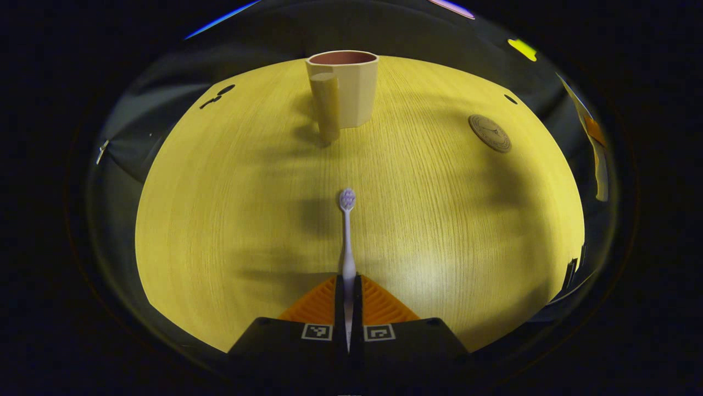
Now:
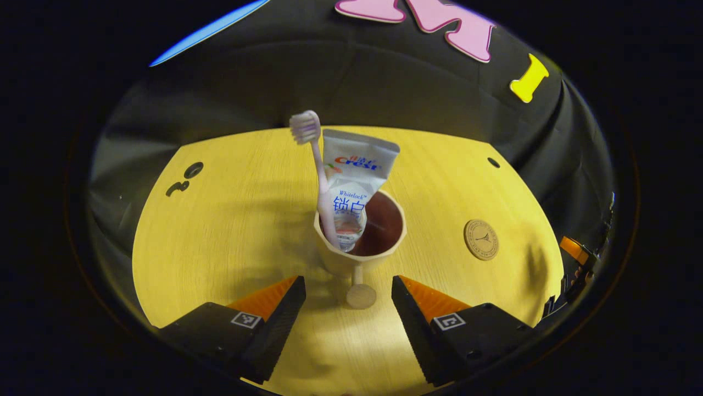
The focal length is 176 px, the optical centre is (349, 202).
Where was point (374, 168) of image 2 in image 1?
moved
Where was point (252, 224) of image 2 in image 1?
[272, 105]
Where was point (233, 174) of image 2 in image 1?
[263, 85]
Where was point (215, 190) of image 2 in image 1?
[246, 96]
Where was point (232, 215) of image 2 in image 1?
[258, 104]
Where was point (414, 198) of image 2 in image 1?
[417, 94]
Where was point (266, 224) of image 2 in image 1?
[284, 103]
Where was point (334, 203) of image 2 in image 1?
moved
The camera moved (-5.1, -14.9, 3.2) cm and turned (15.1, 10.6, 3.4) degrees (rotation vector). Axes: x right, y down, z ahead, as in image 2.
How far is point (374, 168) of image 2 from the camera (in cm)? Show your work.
Match in image 1: it moved, so can't triangulate
Depth ~ 11.1 cm
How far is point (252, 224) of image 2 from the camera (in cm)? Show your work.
Match in image 1: (272, 105)
Lens distortion: too large to triangulate
Depth ~ 21.7 cm
